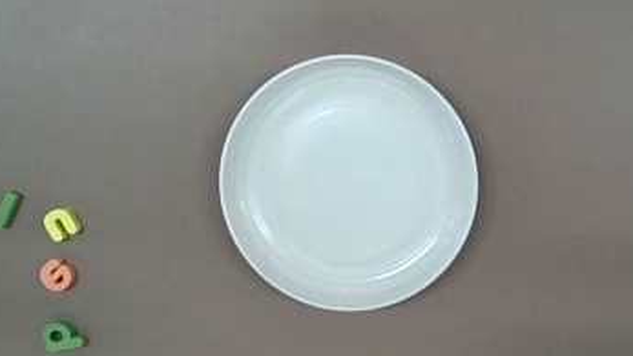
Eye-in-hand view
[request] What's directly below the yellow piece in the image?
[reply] The orange letter-like piece is directly below the yellow one.
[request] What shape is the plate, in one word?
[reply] Round
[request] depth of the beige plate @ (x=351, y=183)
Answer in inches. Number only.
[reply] 22.0
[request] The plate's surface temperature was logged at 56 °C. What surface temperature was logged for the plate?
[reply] The plate's surface temperature was logged at 56 °C.
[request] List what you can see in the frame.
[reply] There's a plate and four small coloured pieces, some shaped like letters, on a grey-brown surface.
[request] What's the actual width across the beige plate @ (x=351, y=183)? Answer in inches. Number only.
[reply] 7.8
